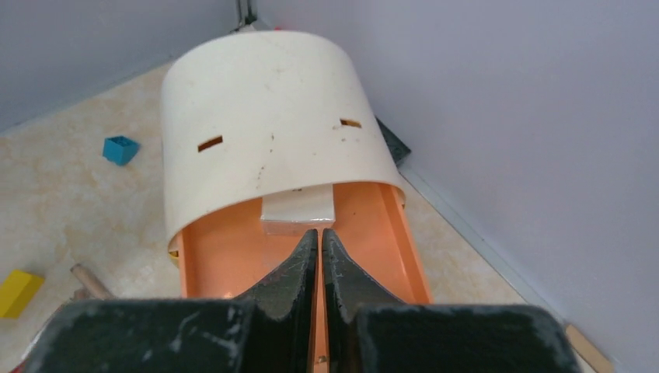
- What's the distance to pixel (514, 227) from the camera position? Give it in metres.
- 0.478 m
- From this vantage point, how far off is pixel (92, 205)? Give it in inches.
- 18.3 in
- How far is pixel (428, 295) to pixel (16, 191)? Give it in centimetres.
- 55.2 cm
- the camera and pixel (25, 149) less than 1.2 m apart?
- yes
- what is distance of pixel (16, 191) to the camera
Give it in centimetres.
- 45.9 cm
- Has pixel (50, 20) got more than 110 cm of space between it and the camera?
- no
